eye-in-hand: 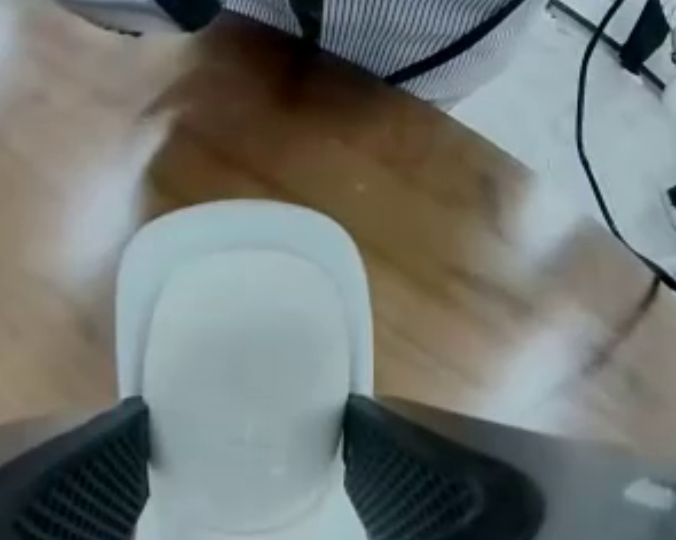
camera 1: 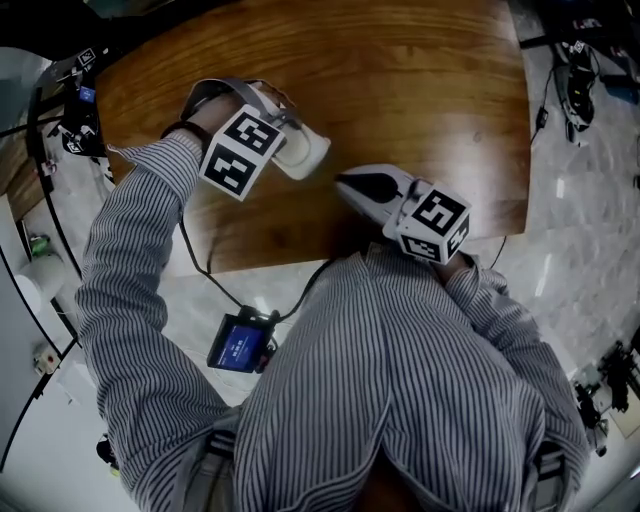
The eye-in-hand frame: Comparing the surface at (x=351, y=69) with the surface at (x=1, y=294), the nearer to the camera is the surface at (x=1, y=294).
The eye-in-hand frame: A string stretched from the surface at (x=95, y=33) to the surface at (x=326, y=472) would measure 37 centimeters.
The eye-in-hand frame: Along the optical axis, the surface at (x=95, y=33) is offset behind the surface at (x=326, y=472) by 12 centimeters.
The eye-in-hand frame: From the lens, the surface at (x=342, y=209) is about 21 centimeters away.
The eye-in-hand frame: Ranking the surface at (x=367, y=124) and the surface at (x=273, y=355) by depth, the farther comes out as the surface at (x=367, y=124).
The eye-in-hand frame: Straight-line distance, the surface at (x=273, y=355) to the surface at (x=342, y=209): 14 centimeters.
